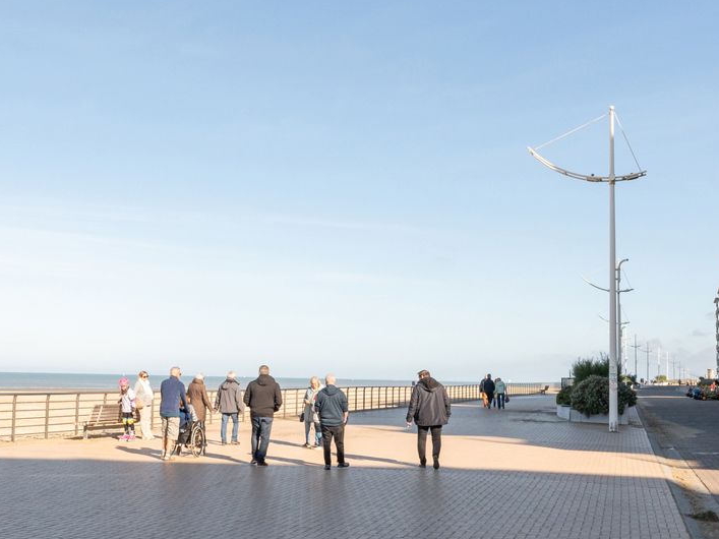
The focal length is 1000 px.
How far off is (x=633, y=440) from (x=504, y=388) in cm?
3163

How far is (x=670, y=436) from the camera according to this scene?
95.2ft

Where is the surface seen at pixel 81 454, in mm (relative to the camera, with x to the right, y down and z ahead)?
(-5300, 3514, 18454)

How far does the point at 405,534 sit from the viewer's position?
1018 centimetres

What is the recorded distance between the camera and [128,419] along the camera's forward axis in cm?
2187

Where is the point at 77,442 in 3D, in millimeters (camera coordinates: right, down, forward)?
(-6223, 3821, 21356)

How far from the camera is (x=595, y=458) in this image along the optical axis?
65.7 feet

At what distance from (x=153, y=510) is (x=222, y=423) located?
12650mm

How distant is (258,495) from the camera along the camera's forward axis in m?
13.1

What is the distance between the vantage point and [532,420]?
117 feet

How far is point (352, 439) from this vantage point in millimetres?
23718

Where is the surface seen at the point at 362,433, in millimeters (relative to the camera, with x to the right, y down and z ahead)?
(-1, 4289, 26066)

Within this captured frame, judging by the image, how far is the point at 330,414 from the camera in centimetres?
1632

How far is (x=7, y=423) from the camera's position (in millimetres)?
32338
